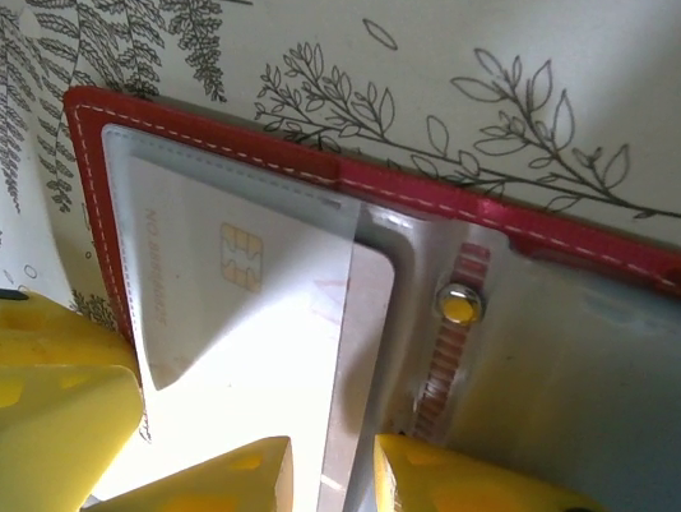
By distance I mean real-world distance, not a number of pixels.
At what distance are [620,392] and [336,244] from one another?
42mm

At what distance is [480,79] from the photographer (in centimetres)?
6.2

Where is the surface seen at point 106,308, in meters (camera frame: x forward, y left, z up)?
(0.132, 0.063, -0.014)

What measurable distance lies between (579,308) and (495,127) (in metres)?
0.025

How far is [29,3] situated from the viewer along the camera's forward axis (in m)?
0.097

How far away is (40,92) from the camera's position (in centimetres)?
10.7

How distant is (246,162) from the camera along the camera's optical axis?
0.265 ft

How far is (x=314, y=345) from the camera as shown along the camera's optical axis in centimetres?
8.6

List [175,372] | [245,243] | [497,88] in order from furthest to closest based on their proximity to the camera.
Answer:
[175,372]
[245,243]
[497,88]

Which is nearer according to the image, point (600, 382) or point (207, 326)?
point (600, 382)

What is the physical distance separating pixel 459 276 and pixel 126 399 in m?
0.086

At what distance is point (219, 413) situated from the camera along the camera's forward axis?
0.112m

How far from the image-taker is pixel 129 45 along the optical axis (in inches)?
3.47

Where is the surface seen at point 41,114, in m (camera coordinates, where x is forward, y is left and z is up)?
(0.110, 0.067, 0.032)

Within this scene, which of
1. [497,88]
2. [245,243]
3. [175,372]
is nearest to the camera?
[497,88]

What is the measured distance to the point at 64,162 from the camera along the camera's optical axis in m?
0.114

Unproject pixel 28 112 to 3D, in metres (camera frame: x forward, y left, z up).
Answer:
(0.112, 0.072, 0.033)

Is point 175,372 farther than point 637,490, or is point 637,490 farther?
point 175,372

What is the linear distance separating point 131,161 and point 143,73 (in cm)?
1.6

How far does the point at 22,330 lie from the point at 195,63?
0.092 m

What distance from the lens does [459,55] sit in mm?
62

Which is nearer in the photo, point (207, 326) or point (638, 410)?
point (638, 410)

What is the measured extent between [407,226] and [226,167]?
0.032 meters
